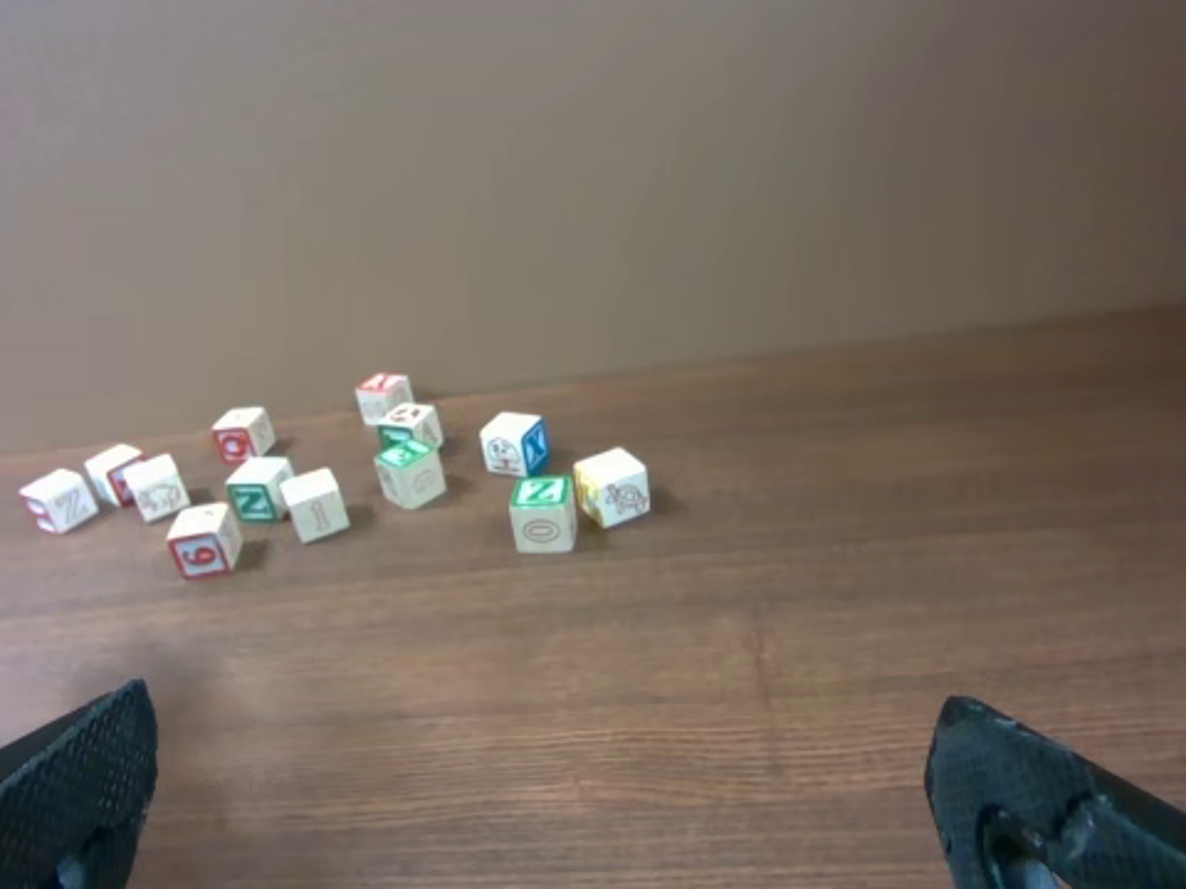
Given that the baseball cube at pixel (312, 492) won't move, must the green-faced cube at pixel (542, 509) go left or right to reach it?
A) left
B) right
A)
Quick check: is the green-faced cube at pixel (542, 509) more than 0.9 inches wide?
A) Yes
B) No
A)
